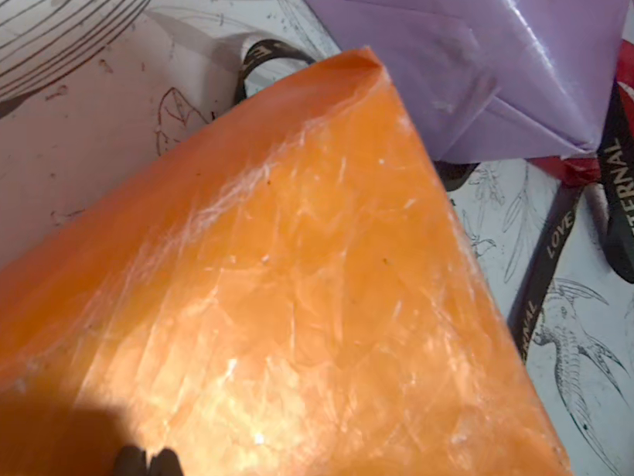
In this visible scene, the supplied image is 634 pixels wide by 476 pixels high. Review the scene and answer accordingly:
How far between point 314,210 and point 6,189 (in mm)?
99

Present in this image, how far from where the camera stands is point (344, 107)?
13.8cm

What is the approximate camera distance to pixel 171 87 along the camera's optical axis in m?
0.200

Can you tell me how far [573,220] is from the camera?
451mm

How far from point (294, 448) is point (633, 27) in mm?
612

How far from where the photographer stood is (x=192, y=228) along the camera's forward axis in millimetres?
106

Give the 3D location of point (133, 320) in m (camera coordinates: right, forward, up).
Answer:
(-0.035, 0.095, -0.015)

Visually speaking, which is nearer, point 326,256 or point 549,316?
point 326,256

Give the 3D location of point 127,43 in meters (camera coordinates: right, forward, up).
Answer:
(-0.072, 0.185, 0.070)

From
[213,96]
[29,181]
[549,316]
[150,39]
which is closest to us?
[29,181]

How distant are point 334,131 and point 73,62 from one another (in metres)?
0.100

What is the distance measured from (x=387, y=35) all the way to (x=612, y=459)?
34.1 cm

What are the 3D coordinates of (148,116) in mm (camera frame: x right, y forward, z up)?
(-64, 191, 44)

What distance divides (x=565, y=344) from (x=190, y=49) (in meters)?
0.329

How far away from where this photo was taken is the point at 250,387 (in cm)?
11.5

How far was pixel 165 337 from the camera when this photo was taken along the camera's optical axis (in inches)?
3.95

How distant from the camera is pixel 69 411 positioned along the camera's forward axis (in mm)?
86

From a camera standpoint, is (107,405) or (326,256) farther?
(326,256)

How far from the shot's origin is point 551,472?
0.195m

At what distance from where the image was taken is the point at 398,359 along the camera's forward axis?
0.149 m

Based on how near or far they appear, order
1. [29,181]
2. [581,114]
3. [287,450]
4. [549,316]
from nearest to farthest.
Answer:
[287,450] → [29,181] → [581,114] → [549,316]

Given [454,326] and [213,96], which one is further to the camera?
[213,96]
